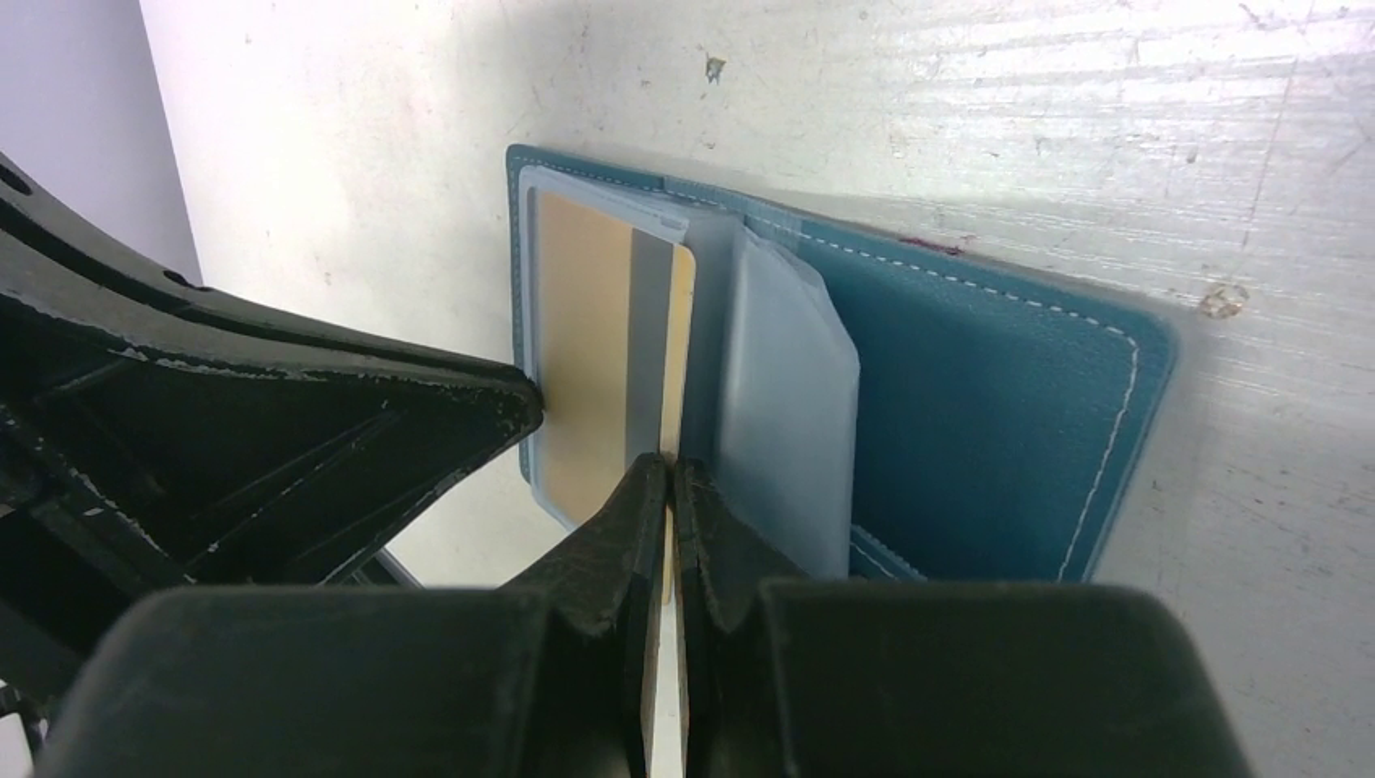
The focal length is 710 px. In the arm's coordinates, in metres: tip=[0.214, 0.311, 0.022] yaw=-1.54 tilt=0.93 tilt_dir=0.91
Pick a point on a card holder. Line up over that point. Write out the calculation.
Card holder: at (1014, 368)
Going straight down, the gripper lands at: (723, 450)
Error right in the image: about 0.062 m
Error up in the image: about 0.035 m
Image right, in the arm's axes = (cos(yaw), sin(yaw)) = (cos(-1.54), sin(-1.54)) = (0.031, -1.000)
Image up, in the arm's axes = (-sin(yaw), cos(yaw)) = (1.000, 0.031)
Move = error right * image right + error up * image up = 0.062 * (0.031, -1.000) + 0.035 * (1.000, 0.031) = (0.037, -0.061) m
New position = tip + move = (0.214, 0.311) + (0.037, -0.061) = (0.251, 0.250) m
Distance to move = sqrt(0.037^2 + (-0.061)^2) = 0.071 m
Lined up to begin with (within 0.02 m)? 0.071 >= 0.02, so no
